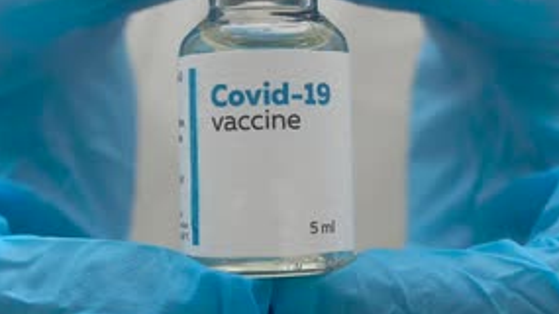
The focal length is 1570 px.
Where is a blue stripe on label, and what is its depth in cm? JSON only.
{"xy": [193, 161], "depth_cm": 21.8}
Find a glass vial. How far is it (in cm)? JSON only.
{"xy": [263, 106], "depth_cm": 21.1}
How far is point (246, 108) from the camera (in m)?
0.211
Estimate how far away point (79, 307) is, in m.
0.221
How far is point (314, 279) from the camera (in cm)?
22.3
